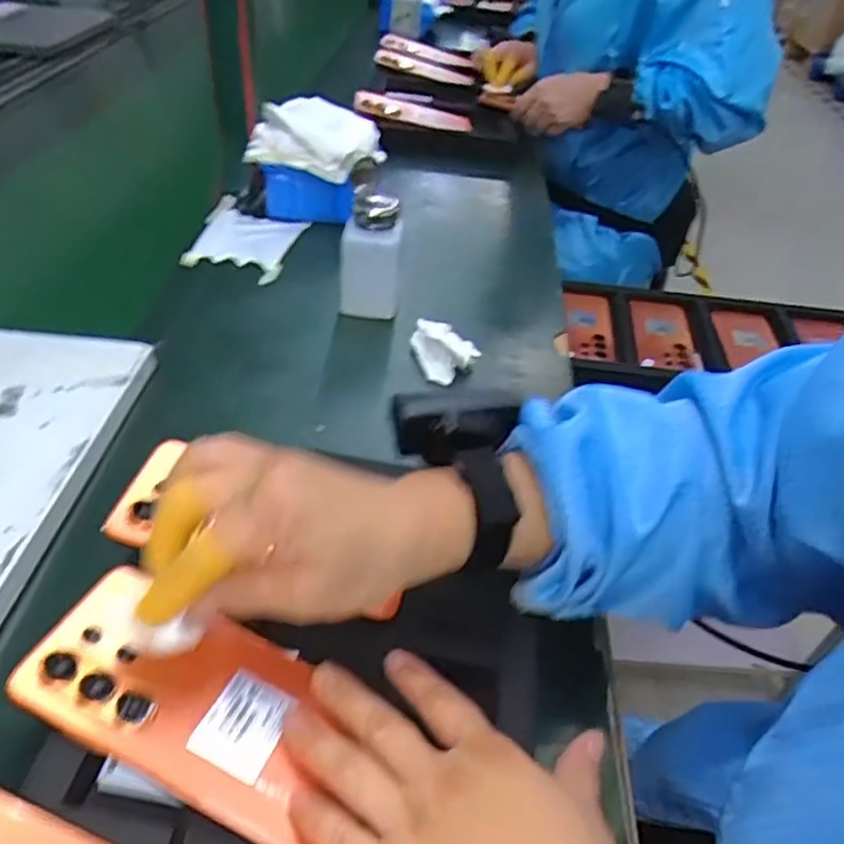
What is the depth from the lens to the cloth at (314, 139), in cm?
75.6
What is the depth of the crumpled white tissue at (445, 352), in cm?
60.4
